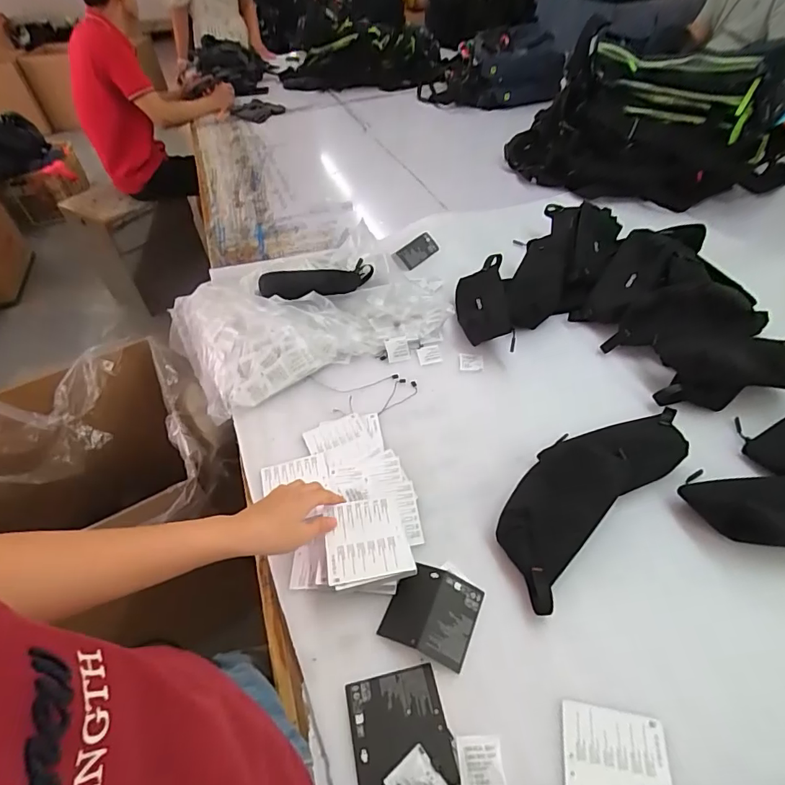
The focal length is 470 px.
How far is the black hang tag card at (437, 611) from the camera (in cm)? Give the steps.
Endpoints: (391, 596), (471, 635)
Physical size ≈ 9.7 cm
Size in pixels = √((471 - 391)² + (635 - 596)²) = 89 px
Distance from the camera = focal length · physical size / size in pixels = 470 · 9.7 / 89 = 51.2 cm
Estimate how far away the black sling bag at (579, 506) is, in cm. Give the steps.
Endpoints: (676, 411), (526, 586)
Physical size ≈ 29.5 cm
Size in pixels = √((676 - 526)² + (586 - 411)²) = 230 px
Distance from the camera = focal length · physical size / size in pixels = 470 · 29.5 / 230 = 60.3 cm
